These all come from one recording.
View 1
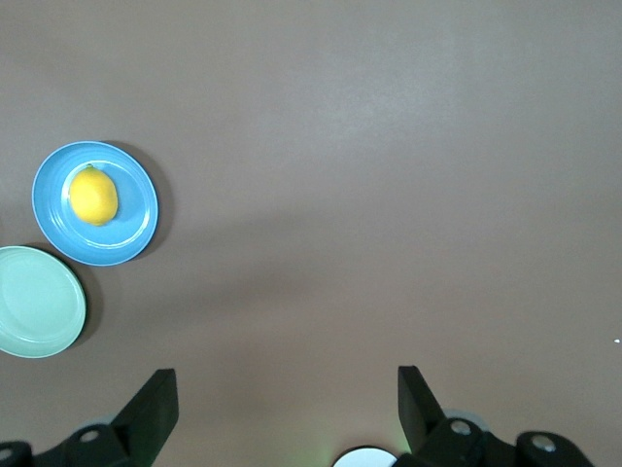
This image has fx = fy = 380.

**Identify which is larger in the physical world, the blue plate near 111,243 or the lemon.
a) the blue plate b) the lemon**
a) the blue plate

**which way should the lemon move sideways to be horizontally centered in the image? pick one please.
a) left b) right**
b) right

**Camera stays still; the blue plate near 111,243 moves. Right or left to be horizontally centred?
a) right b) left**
a) right

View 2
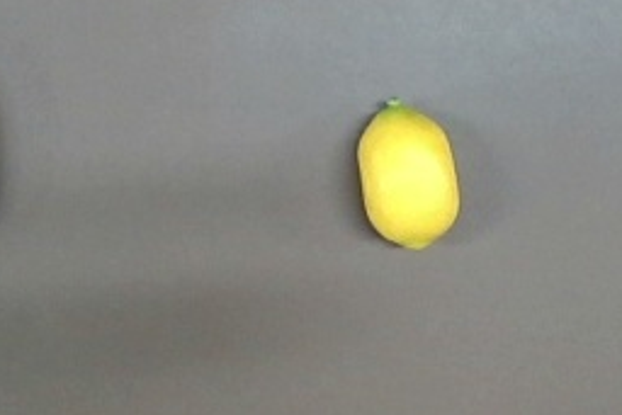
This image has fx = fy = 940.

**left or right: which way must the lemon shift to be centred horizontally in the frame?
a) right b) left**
b) left

